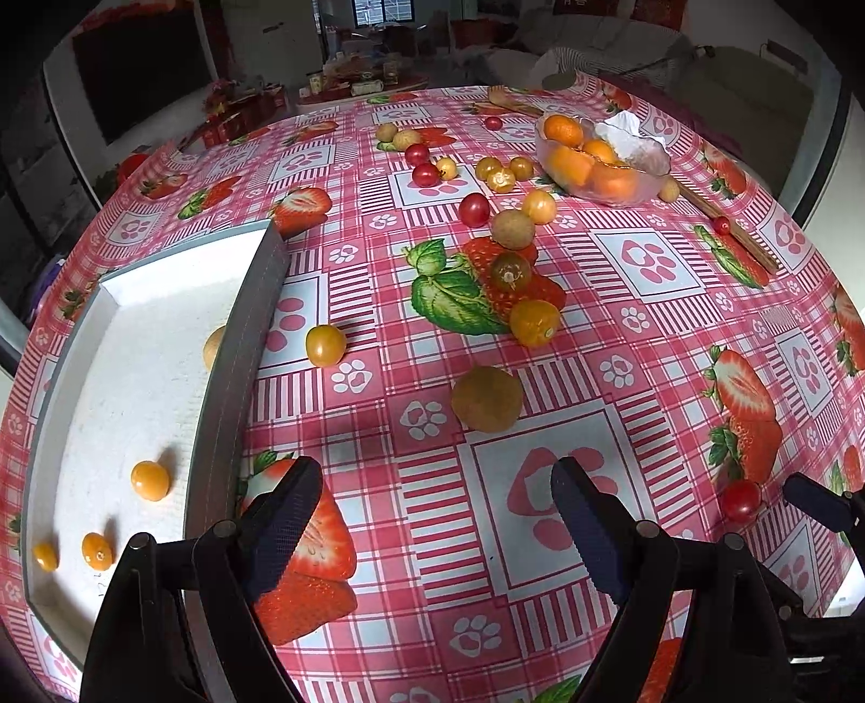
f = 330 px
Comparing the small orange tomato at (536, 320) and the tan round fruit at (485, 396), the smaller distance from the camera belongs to the tan round fruit.
